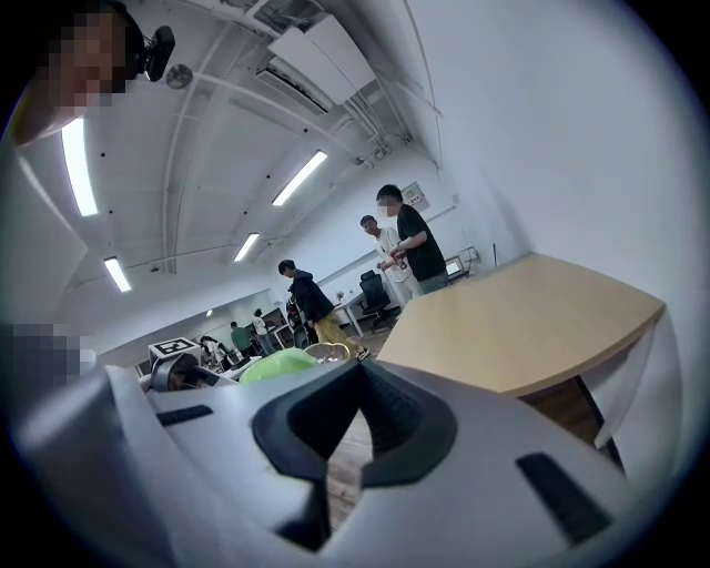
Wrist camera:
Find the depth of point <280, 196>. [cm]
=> Roughly 227.9 cm.
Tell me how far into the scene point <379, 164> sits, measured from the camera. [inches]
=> Its depth is about 111.9 in.
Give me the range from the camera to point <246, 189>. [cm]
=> It's 239.2 cm away.
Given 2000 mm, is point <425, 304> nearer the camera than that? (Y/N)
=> Y.
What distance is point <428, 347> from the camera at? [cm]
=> Depth: 60.9 cm.
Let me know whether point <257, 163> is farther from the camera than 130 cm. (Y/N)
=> Y.
